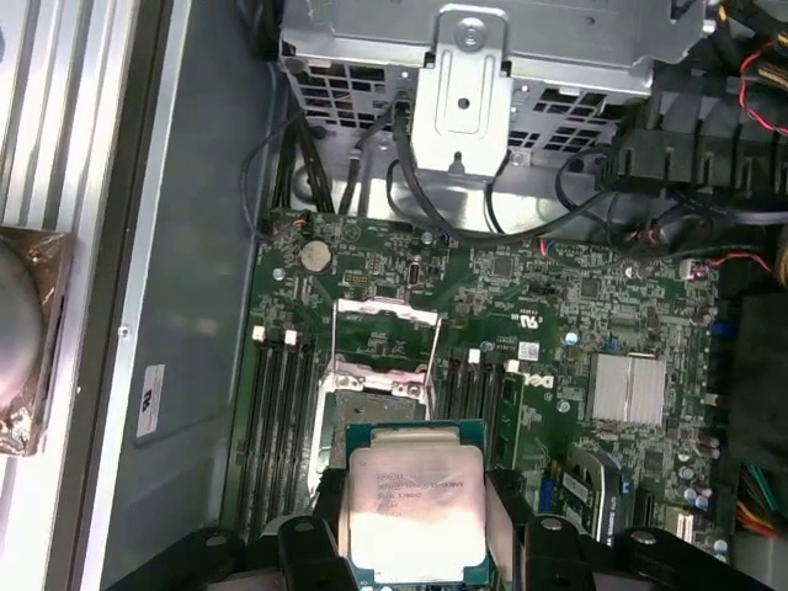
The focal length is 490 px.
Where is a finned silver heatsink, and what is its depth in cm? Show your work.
Location: (628, 384)
Edges: (589, 386), (664, 392)
Span in pixels = sqrt((664 - 589)**2 + (392 - 386)**2) = 75 px
Actual span ~ 4.5 cm
Distance = focal length * actual span / span in pixels = 490 * 4.5 / 75 = 29.4 cm
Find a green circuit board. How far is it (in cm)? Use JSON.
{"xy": [521, 308], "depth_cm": 31.9}
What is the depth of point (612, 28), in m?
0.247
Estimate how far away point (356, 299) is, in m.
0.321
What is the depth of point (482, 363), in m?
0.308
